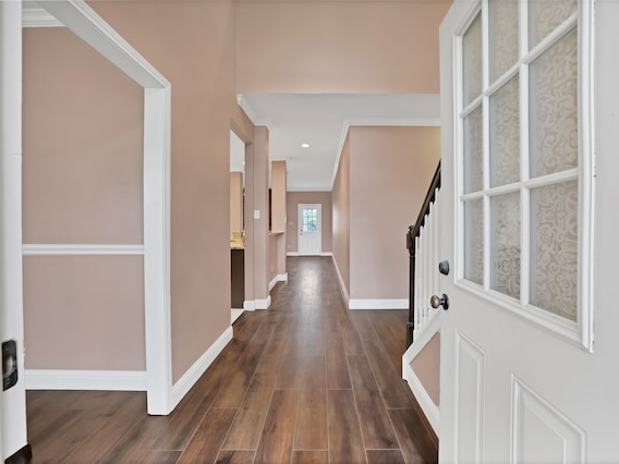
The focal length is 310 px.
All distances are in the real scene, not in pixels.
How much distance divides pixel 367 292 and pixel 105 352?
9.61ft

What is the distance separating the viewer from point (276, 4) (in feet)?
10.6

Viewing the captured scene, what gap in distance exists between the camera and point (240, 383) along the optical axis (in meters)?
2.21

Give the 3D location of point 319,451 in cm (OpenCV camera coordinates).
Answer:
(5, 109, 153)

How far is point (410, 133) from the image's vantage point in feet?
13.3

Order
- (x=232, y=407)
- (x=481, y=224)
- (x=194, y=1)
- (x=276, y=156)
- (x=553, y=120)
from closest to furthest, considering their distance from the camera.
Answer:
(x=553, y=120), (x=481, y=224), (x=232, y=407), (x=194, y=1), (x=276, y=156)

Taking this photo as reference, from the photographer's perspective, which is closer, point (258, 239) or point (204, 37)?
point (204, 37)

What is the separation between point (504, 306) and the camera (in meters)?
0.75

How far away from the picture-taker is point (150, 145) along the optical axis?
5.99ft

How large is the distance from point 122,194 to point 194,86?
924 millimetres

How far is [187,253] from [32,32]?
185 cm

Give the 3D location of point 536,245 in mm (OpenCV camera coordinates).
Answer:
(533, 32, 702)

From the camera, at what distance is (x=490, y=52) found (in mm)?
858

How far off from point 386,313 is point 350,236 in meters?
1.09

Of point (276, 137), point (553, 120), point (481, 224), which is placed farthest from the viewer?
point (276, 137)

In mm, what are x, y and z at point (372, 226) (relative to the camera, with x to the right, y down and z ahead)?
(852, -81, 4114)

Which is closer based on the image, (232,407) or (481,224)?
(481,224)

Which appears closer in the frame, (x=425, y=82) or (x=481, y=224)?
(x=481, y=224)

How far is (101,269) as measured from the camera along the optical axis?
2143 millimetres

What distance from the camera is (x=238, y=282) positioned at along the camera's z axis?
4.19 meters

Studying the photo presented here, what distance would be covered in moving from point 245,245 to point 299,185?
7101 millimetres

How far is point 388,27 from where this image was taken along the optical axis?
10.5ft

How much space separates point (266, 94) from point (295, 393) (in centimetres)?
285
